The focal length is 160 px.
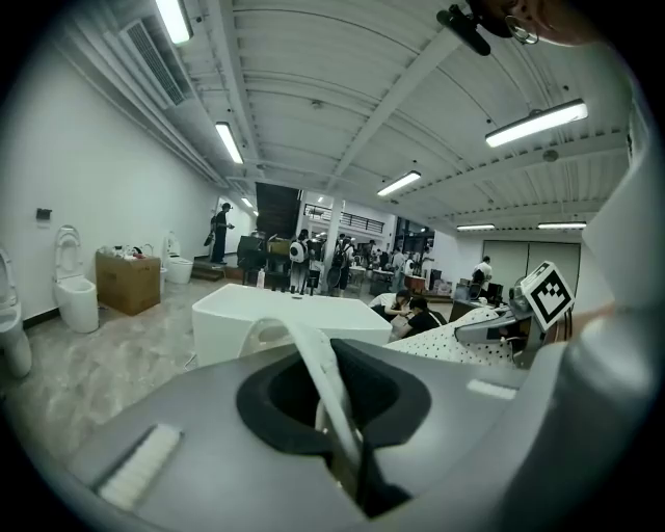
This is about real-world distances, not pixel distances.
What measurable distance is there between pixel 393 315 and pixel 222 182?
5320 mm

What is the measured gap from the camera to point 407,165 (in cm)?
261.5

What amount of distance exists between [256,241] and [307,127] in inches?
121.64

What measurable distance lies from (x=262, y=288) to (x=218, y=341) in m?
0.733

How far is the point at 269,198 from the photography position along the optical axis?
469.8 centimetres

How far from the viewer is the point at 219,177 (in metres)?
3.332

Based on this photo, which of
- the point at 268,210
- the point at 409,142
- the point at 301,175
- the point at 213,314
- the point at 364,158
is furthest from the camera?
the point at 268,210

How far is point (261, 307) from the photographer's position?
1.187 m

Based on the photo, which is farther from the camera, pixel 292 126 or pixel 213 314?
pixel 292 126

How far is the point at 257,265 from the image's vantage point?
157.95 inches

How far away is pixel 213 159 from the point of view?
2.855 metres

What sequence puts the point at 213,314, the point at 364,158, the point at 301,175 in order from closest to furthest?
1. the point at 213,314
2. the point at 364,158
3. the point at 301,175

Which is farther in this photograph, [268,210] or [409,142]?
[268,210]

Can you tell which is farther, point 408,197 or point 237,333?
point 408,197

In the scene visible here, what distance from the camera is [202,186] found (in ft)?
10.804

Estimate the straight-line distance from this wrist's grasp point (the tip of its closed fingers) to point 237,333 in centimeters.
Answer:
114.2

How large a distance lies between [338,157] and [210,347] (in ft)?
11.573

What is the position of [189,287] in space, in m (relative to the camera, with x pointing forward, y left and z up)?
(2.593, 2.948, -0.478)

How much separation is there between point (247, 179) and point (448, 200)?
549.0cm

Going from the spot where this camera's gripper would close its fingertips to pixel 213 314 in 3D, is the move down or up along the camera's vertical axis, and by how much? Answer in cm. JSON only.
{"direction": "down", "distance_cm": 28.3}

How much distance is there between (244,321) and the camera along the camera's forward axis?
37.20 inches

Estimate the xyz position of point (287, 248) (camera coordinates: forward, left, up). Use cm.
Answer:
(404.0, 116.8, 41.1)

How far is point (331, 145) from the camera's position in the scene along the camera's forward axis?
245.7 cm

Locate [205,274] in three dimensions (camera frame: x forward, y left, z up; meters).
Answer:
(3.327, 3.178, -0.264)

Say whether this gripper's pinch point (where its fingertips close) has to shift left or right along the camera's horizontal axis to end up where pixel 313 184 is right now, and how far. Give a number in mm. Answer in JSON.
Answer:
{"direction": "left", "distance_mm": 536}

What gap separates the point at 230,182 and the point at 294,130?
2.989 meters

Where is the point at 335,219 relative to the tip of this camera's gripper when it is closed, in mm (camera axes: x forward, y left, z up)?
(4271, -92, 1331)
